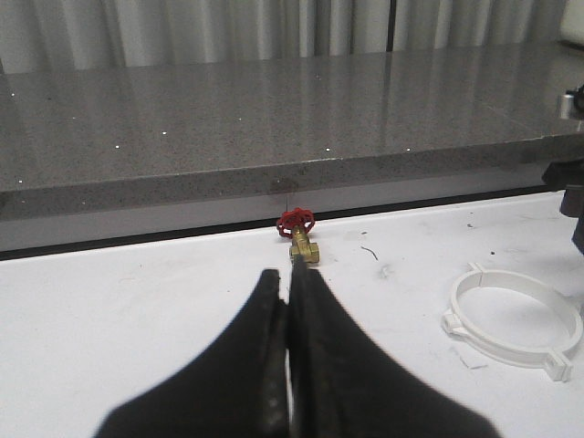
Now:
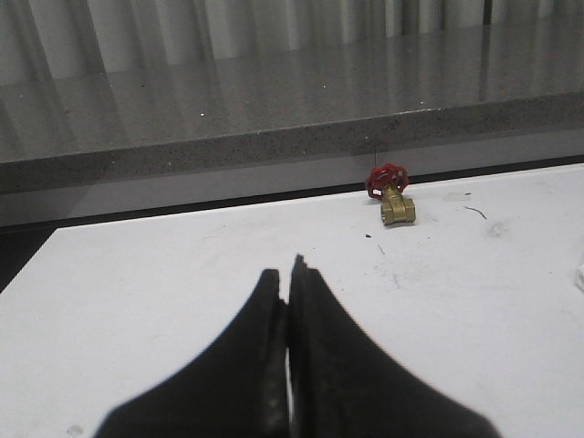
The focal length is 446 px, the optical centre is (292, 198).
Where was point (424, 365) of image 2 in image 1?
hidden
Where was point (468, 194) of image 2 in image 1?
[364, 234]
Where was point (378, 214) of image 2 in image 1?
[287, 254]
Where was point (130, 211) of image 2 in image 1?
[40, 247]
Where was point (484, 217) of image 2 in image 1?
[376, 258]
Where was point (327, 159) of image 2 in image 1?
[242, 199]
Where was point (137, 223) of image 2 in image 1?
[49, 261]
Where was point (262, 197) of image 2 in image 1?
[179, 232]
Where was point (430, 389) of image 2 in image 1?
on the gripper
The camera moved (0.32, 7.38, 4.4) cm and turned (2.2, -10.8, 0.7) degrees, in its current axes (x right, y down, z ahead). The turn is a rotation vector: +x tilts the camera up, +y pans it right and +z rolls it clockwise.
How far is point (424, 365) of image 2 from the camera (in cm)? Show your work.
Same point in image 1: hidden, so can't triangulate
Depth ≈ 31.7 cm
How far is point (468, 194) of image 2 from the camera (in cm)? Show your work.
Same point in image 1: (364, 234)
Lens distortion: small
With the camera's turn undone = (364, 234) rotated by (-2.2, 10.8, -0.7) degrees = (455, 252)
Disparity in y = 252 − 194 = 58 px
Pixels from centre = 252 − 198 = 54 px
Depth = (focal length × move down − pixels from centre × move ahead) / disparity = (446 × 7.38 − 54 × 4.4) / 58 = (3291.48 − 237.6) / 58 = 3053.88 / 58 = 52.7 cm
